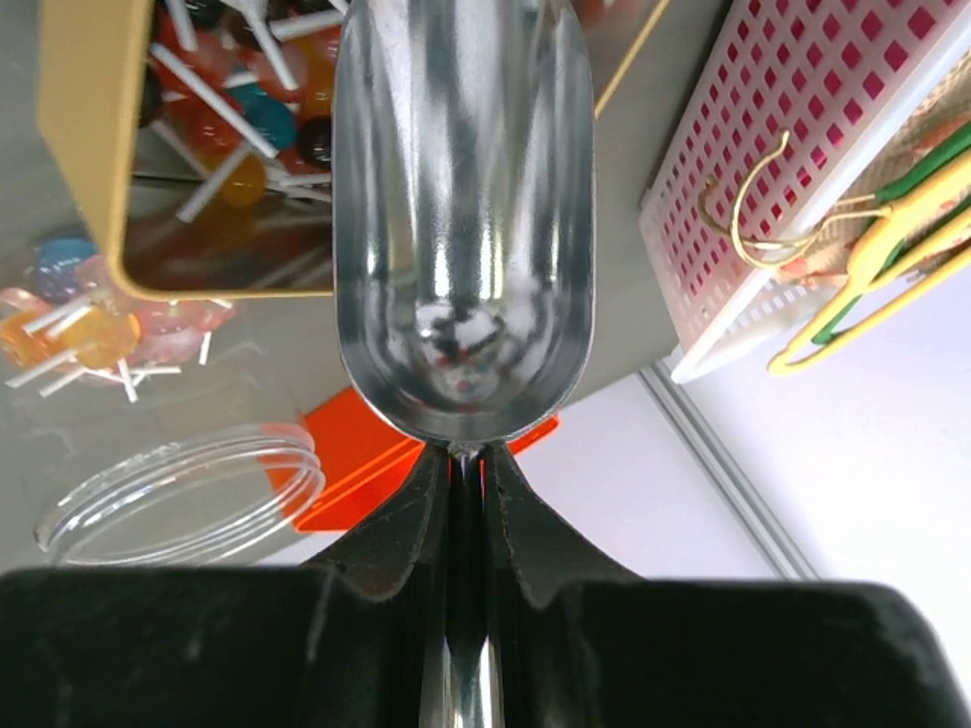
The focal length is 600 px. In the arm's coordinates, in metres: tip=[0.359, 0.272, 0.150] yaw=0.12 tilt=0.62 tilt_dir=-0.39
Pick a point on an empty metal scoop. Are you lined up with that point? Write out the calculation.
Empty metal scoop: pixel (463, 226)
Spot straight below the gripper: (291, 163)
Gap right in the picture: about 0.016 m
Gap up in the picture: about 0.048 m, after correcting for the viewing angle (in raw pixels, the point is below the landing spot)
Picture right, in the arm's axes = (cos(yaw), sin(yaw)) = (cos(0.12), sin(0.12)) = (0.993, 0.120)
Picture up, in the arm's axes = (-sin(yaw), cos(yaw)) = (-0.120, 0.993)
Move = gap right * picture right + gap up * picture up = 0.016 * (0.993, 0.120) + 0.048 * (-0.120, 0.993) = (0.010, 0.050) m
Goal = tip + move = (0.359, 0.272) + (0.010, 0.050) = (0.369, 0.322) m
Length of the move = sqrt(0.010^2 + 0.050^2) = 0.051 m
Lined up (within 0.02 m)? 0.051 >= 0.02, so no
